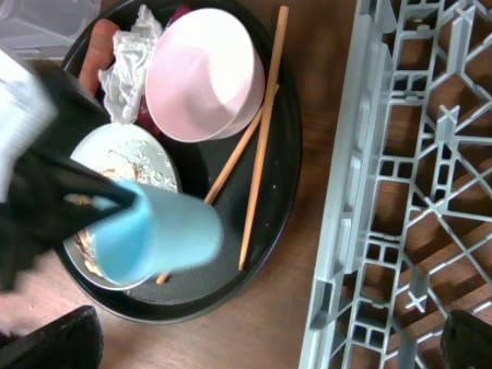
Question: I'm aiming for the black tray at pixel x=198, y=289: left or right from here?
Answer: Left.

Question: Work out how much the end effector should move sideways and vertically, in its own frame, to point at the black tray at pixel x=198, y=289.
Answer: Left: 2.9 inches, then down: 6.7 inches.

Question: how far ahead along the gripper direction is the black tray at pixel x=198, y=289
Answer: Approximately 8.8 inches.

